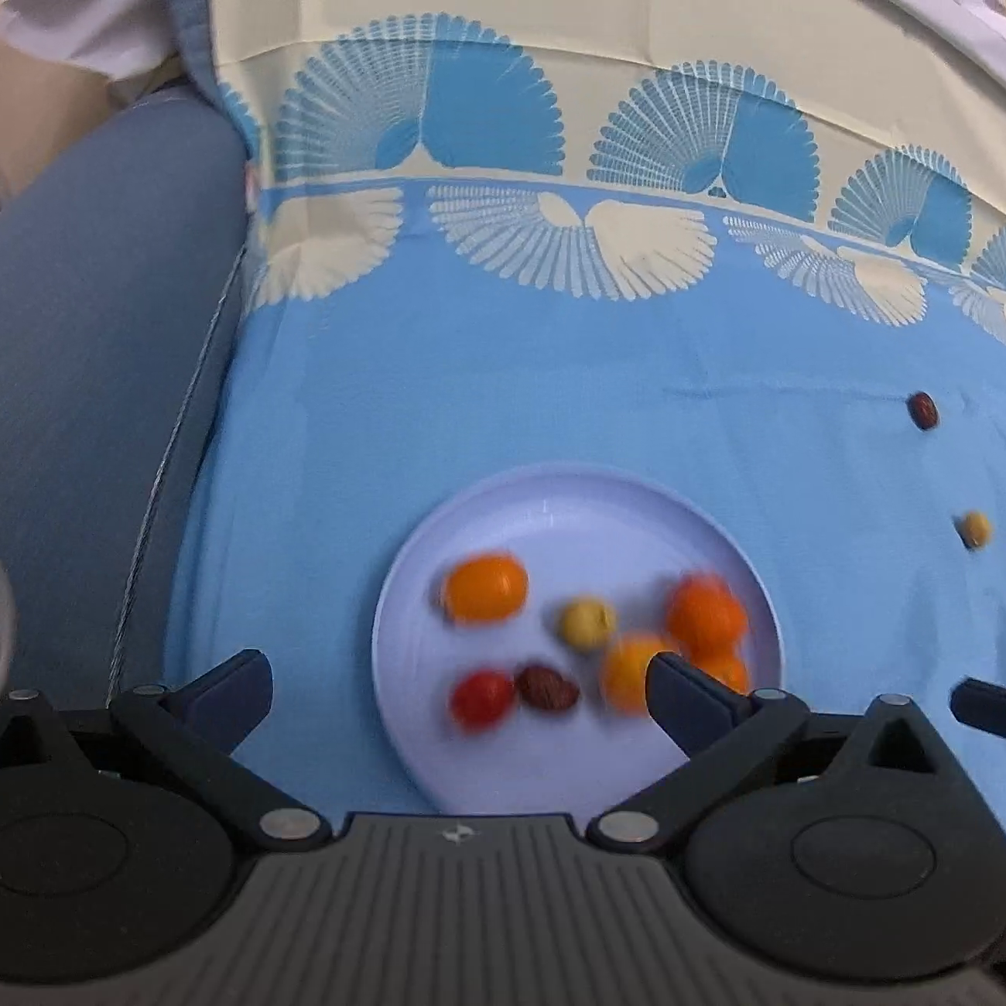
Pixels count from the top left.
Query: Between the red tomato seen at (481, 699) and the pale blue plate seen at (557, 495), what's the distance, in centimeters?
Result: 12.1 cm
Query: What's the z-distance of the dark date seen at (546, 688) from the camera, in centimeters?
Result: 24.4 cm
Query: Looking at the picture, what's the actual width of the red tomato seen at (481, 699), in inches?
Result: 1.2 in
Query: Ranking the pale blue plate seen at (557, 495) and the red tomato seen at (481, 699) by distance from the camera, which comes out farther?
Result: the pale blue plate
